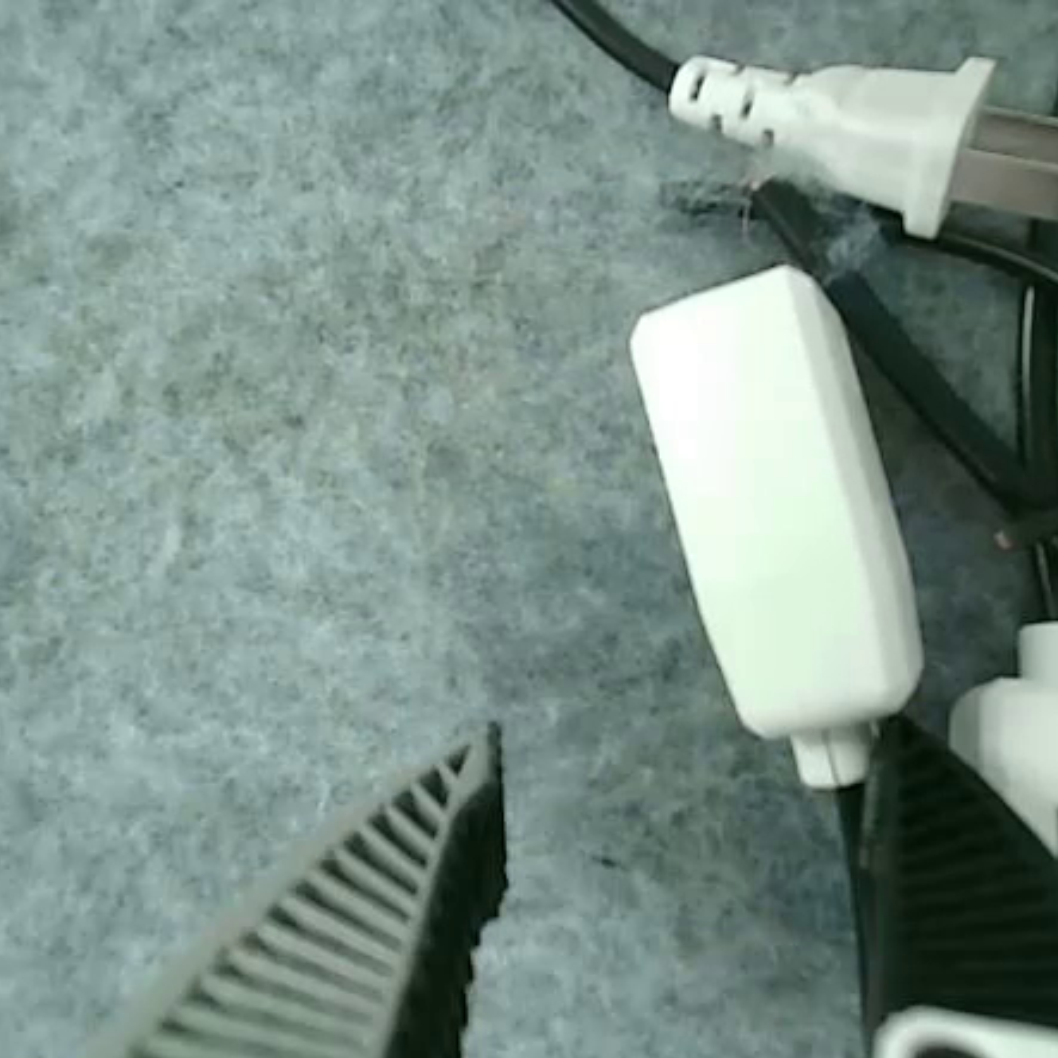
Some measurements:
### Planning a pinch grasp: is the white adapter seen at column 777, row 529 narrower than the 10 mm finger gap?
no

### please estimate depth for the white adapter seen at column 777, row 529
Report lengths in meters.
0.116 m

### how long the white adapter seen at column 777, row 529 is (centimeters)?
5.9 cm

